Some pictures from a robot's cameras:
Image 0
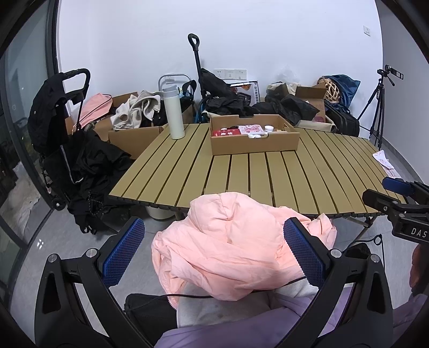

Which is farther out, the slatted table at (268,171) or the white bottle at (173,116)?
the white bottle

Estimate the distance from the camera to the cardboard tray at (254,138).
approximately 51.7 centimetres

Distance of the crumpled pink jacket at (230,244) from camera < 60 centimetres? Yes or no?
yes

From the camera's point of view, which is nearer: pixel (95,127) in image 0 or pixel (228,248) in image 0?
pixel (228,248) in image 0

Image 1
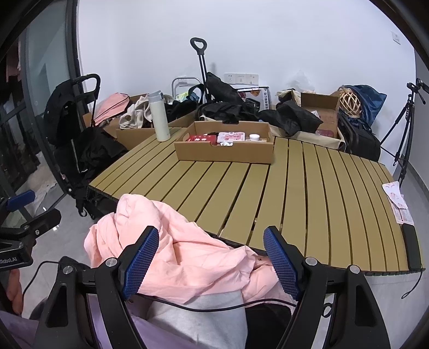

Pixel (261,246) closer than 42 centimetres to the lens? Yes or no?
yes

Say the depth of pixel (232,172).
approximately 48.8 centimetres

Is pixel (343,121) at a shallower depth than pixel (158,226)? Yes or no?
no

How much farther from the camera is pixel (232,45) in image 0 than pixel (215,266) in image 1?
73.0 centimetres

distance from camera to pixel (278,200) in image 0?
approximately 37.6 centimetres

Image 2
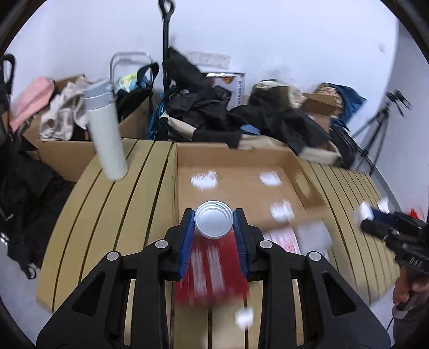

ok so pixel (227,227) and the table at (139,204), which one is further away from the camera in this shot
the table at (139,204)

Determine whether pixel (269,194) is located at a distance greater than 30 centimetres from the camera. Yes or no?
yes

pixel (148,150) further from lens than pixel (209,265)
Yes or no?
yes

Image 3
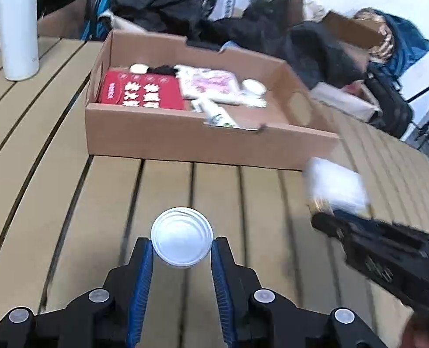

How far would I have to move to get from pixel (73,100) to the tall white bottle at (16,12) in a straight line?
approximately 16.3 centimetres

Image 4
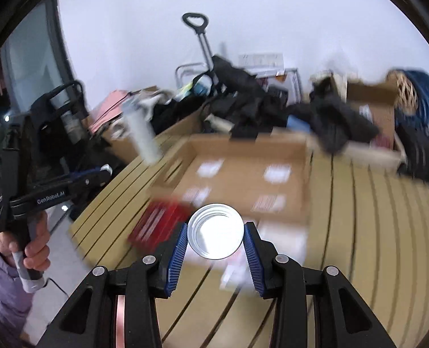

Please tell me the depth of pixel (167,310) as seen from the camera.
approximately 21.3 centimetres

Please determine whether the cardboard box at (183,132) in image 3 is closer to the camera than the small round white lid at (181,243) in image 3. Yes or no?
no

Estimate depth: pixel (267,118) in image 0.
approximately 67.8 centimetres

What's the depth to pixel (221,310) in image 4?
approximately 20.2 centimetres

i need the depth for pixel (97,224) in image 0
approximately 70.1 centimetres

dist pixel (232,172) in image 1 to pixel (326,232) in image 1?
approximately 30.3 centimetres

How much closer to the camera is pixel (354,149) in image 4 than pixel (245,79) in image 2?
45.1 centimetres

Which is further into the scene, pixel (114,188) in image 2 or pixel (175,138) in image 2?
pixel (175,138) in image 2

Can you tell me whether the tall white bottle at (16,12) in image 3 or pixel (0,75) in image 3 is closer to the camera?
the tall white bottle at (16,12) in image 3

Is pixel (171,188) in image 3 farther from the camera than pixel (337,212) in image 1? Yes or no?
no

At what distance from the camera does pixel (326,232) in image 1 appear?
approximately 29.2 centimetres

